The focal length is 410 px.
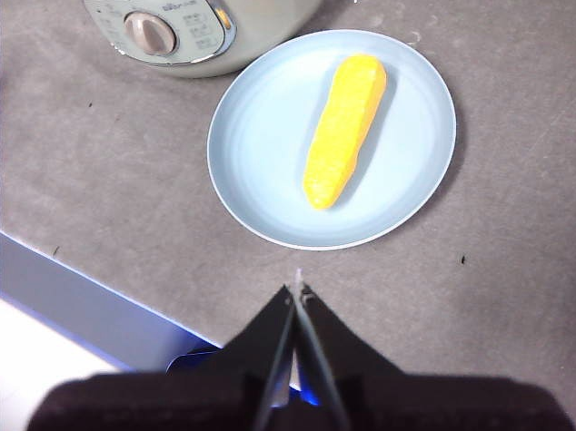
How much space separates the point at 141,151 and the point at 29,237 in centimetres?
13.0

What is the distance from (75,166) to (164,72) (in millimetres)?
127

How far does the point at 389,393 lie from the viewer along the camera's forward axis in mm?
55

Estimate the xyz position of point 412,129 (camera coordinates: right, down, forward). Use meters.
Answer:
(0.101, -0.071, 0.333)

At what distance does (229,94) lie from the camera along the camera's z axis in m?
0.37

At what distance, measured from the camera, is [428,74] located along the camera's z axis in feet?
1.08

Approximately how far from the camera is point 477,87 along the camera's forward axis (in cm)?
33.7

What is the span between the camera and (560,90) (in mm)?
319

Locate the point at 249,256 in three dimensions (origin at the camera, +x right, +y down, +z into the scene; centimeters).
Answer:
(-3.1, 3.3, 33.1)

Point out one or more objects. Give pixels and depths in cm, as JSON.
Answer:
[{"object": "corn", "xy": [344, 129], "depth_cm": 31.0}, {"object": "plate", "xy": [253, 134], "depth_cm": 36.7}]

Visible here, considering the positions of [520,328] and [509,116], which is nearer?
[520,328]

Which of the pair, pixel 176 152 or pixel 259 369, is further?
pixel 176 152

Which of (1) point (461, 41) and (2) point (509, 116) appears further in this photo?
(1) point (461, 41)

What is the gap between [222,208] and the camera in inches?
13.90

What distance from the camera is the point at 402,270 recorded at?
298 mm

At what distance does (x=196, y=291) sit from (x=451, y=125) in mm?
235

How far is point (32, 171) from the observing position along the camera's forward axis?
1.374 feet

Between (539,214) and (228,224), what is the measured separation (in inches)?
9.30
